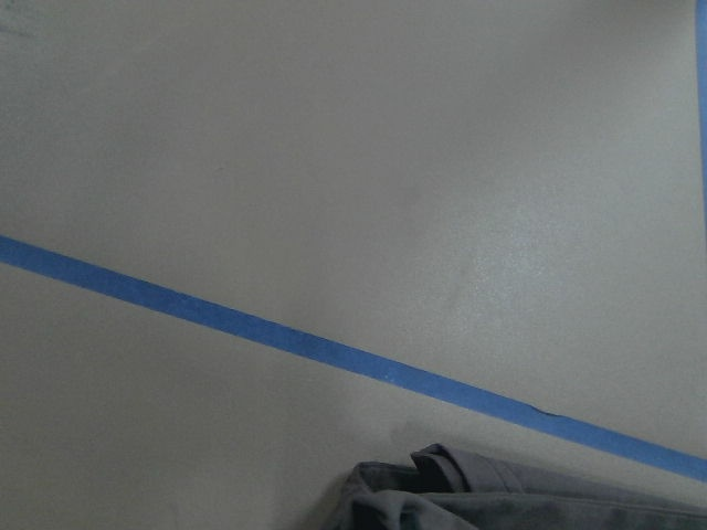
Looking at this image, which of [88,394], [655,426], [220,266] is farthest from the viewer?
[655,426]

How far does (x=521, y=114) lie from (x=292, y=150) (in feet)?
0.44

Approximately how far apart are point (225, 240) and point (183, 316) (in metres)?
0.04

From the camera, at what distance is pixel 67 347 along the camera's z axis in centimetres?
19.4

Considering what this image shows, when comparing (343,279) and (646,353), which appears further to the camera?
(646,353)

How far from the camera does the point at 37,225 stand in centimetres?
20.7

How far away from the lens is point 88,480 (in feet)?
0.59

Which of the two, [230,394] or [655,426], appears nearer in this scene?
[230,394]

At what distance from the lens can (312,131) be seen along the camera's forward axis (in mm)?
252

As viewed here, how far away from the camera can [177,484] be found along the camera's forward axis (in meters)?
0.19

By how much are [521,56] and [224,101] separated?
0.18 metres

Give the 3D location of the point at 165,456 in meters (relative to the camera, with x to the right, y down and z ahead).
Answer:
(-0.069, 0.069, 0.188)

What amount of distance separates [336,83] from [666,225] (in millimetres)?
197

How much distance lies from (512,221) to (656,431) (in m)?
0.12

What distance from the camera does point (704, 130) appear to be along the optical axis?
1.047ft

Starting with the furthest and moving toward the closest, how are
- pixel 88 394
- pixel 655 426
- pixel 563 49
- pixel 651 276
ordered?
1. pixel 563 49
2. pixel 651 276
3. pixel 655 426
4. pixel 88 394

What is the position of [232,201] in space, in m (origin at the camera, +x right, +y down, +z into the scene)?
(-0.054, -0.030, 0.230)

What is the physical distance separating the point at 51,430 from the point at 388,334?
133 mm

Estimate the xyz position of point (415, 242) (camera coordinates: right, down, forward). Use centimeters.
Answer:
(2.9, -1.2, 24.4)

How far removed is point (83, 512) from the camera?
0.18 metres

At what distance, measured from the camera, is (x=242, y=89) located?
252mm

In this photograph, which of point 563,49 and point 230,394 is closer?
point 230,394

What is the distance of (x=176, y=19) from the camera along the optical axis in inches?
10.16
